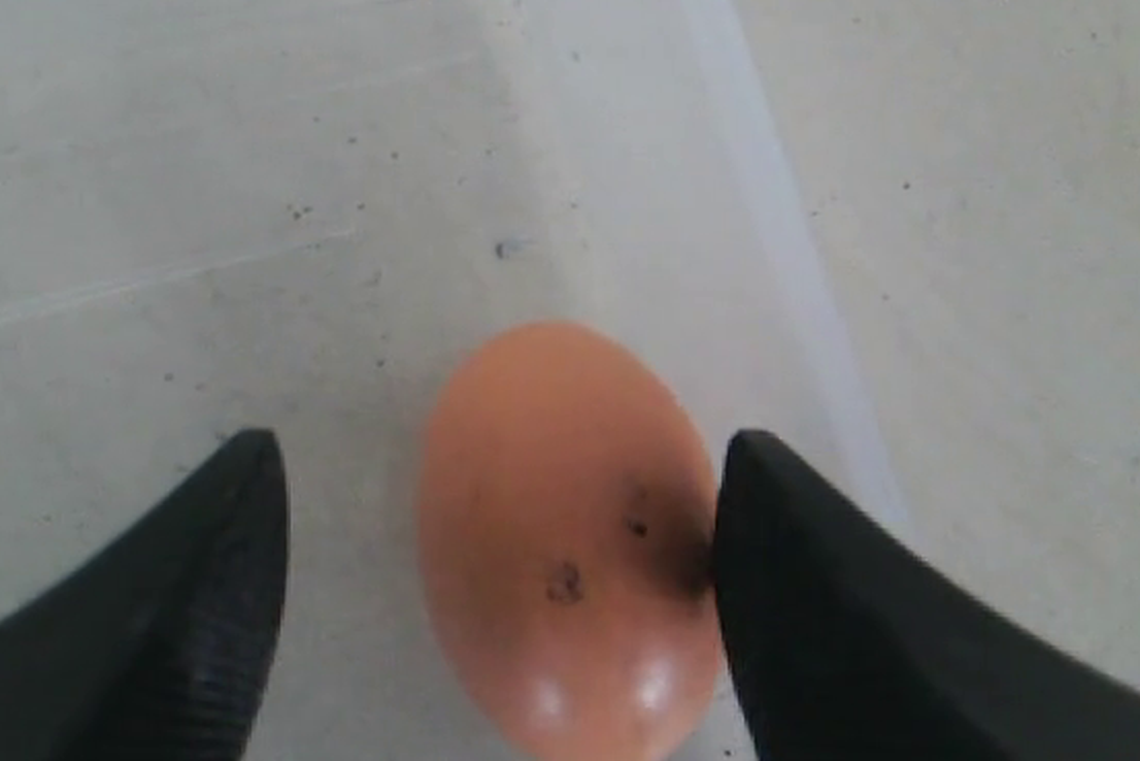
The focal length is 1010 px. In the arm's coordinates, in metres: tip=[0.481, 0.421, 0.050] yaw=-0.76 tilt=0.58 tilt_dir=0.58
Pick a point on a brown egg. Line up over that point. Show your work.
Brown egg: at (567, 489)
Where the gripper would land: (507, 503)
Gap right in the image ≈ 0.007 m
Gap up in the image ≈ 0.003 m
Image right, in the arm's axes = (cos(yaw), sin(yaw)) = (cos(-0.76), sin(-0.76)) = (0.725, -0.689)
Image up, in the arm's axes = (-sin(yaw), cos(yaw)) = (0.689, 0.725)
Move = gap right × image right + gap up × image up = 0.007 × (0.725, -0.689) + 0.003 × (0.689, 0.725) = (0.007, -0.003) m
Target = tip + move = (0.481, 0.421) + (0.007, -0.003) = (0.488, 0.418) m
Length of the move = √(0.007² + (-0.003)²) = 0.008 m
Lined up already (within 0.02 m)? 0.008 < 0.02, so yes
